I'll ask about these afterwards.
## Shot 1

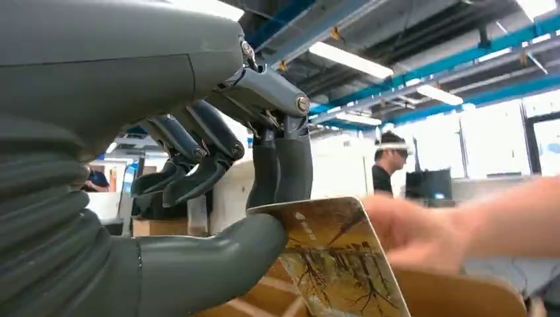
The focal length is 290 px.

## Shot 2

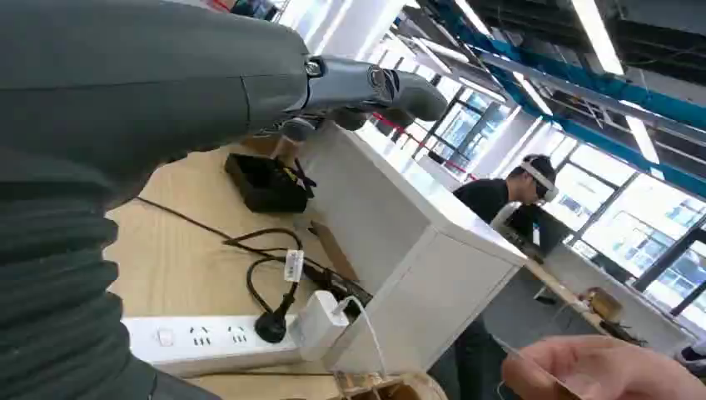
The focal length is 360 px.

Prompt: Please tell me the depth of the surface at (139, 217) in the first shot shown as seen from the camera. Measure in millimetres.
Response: That's 962 mm.

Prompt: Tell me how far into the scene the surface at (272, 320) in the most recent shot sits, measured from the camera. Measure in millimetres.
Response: It's roughly 401 mm from the lens.

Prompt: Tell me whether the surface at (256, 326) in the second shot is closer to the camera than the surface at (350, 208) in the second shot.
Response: yes

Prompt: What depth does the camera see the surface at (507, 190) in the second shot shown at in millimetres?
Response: The camera is 1907 mm from the surface at (507, 190) in the second shot shown.

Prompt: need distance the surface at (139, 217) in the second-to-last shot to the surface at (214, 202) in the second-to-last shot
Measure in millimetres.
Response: About 254 mm apart.

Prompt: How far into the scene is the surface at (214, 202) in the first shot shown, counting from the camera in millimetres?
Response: I'd estimate 996 mm.

